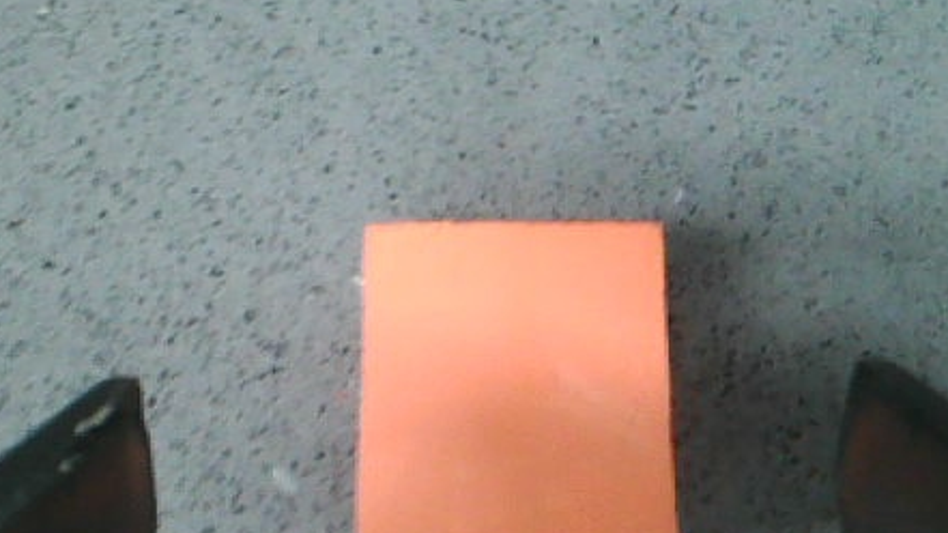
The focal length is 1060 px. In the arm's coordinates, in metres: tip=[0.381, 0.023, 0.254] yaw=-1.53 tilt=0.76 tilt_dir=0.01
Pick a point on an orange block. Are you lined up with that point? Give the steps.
Orange block: pixel (516, 422)
Where the gripper would land, going straight down: (508, 512)
Gap right in the image ~ 0.002 m
Gap up in the image ~ 0.016 m
Image right, in the arm's axes = (cos(yaw), sin(yaw)) = (cos(-1.53), sin(-1.53)) = (0.041, -0.999)
Image up, in the arm's axes = (-sin(yaw), cos(yaw)) = (0.999, 0.041)
Move = gap right * image right + gap up * image up = 0.002 * (0.041, -0.999) + 0.016 * (0.999, 0.041) = (0.016, -0.001) m
New position = tip + move = (0.381, 0.023) + (0.016, -0.001) = (0.397, 0.022) m
Distance to move = sqrt(0.016**2 + (-0.001)**2) = 0.016 m
Lined up (within 0.02 m)? 0.016 < 0.02, so yes
